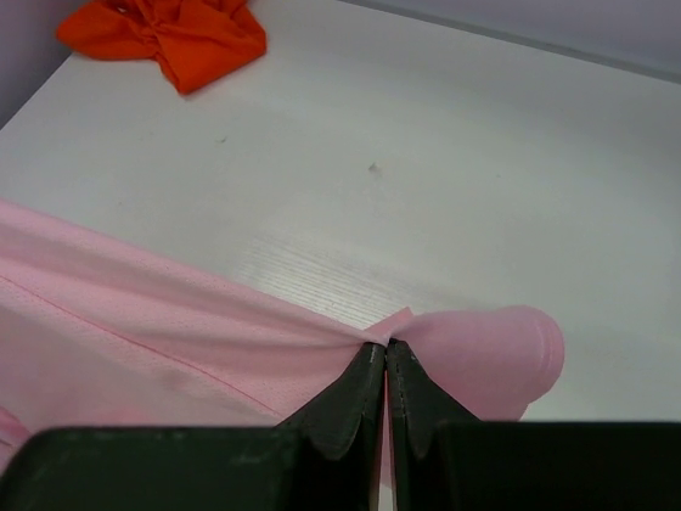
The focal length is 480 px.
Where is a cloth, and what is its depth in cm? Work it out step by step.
Position in the image: (201, 35)
Opposite edges: (63, 43), (265, 43)
Size in pixels = 265 - 63 = 202 px
True size: about 27.5 cm
Depth = focal length * true size / size in pixels = 480 * 27.5 / 202 = 65.3 cm
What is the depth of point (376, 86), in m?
0.61
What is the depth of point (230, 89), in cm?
61.8
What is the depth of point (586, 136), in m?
0.56
